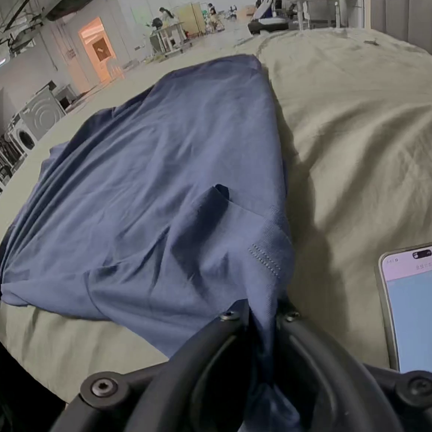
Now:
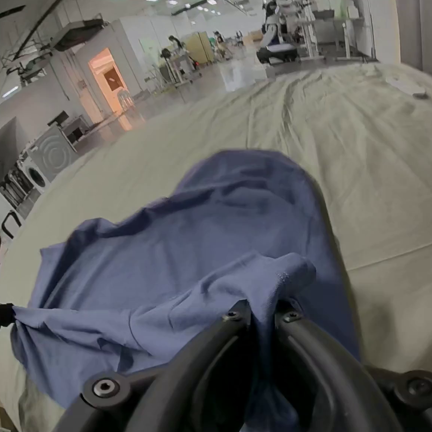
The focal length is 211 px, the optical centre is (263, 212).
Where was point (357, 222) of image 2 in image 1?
[290, 82]
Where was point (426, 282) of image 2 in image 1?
[333, 100]
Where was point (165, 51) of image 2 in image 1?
[157, 20]
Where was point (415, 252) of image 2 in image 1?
[327, 91]
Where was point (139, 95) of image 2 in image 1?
[128, 64]
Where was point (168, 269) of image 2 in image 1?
[164, 110]
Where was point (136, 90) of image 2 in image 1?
[125, 59]
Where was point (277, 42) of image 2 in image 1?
[269, 15]
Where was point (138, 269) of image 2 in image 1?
[141, 117]
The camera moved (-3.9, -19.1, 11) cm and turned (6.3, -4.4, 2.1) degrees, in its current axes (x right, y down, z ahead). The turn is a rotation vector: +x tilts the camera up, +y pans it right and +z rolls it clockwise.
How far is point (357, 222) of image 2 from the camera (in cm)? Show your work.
Match in image 1: (290, 82)
Lens distortion: too large to triangulate
Estimated depth ≈ 21.1 cm
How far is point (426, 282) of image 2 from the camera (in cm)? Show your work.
Match in image 1: (333, 100)
Lens distortion: too large to triangulate
Estimated depth ≈ 14.7 cm
